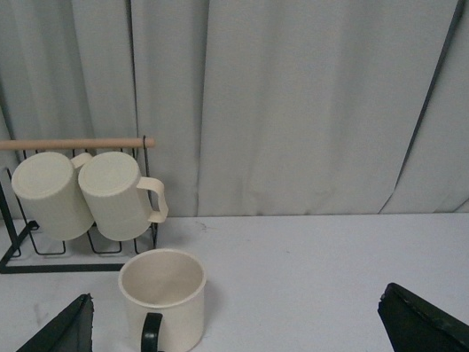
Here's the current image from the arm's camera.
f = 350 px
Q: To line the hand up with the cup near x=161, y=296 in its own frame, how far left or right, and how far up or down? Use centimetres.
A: 5.0 to the left, 24.6 down
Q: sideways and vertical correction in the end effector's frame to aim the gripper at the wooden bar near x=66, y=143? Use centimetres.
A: 18.4 to the left, 8.3 down
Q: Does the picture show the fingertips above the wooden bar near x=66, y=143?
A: no
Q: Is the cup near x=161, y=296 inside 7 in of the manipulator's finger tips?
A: no
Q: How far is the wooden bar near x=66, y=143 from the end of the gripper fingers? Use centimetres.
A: 43.9
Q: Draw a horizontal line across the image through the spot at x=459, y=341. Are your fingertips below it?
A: no
